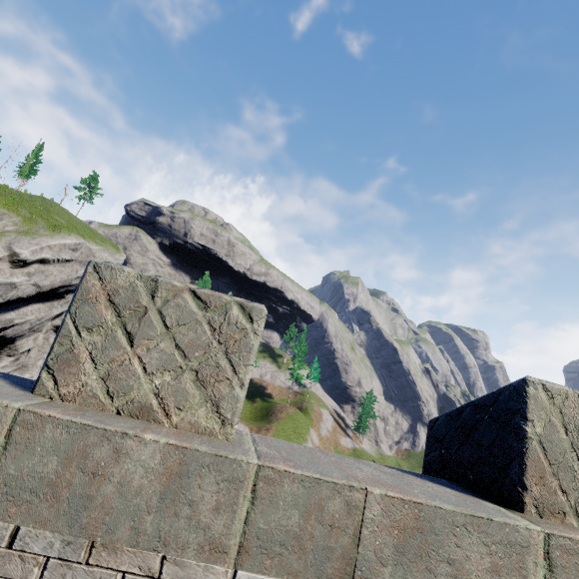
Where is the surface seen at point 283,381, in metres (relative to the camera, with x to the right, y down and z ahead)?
(-1.67, 21.82, 74.94)

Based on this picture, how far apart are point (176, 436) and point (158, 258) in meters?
77.9

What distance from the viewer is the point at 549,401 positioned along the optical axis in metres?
2.55

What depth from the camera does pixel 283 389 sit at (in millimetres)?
72371

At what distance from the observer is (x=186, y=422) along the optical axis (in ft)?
7.01

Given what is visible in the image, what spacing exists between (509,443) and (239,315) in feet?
7.68

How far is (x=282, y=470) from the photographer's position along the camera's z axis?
1.85 m

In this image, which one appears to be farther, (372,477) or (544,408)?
(544,408)

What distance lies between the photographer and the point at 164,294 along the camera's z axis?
7.59 feet

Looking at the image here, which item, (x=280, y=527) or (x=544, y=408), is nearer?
(x=280, y=527)

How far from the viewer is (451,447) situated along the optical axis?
3.12 m

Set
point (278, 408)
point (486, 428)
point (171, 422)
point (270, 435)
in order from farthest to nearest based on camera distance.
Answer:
point (278, 408)
point (270, 435)
point (486, 428)
point (171, 422)

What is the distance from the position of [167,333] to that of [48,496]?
1.06 metres

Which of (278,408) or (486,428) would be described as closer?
(486,428)

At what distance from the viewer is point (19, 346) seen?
36282 mm

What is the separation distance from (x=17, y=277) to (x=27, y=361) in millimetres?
13973

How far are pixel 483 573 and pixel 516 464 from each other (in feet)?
2.82

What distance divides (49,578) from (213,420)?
1066 millimetres

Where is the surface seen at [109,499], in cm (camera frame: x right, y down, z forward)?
(-96, 112, 166)

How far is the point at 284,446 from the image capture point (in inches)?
97.4

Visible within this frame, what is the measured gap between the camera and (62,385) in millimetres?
2055

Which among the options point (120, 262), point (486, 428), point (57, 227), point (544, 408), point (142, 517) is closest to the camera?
point (142, 517)

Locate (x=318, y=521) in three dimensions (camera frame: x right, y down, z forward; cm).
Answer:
(16, 133, 182)
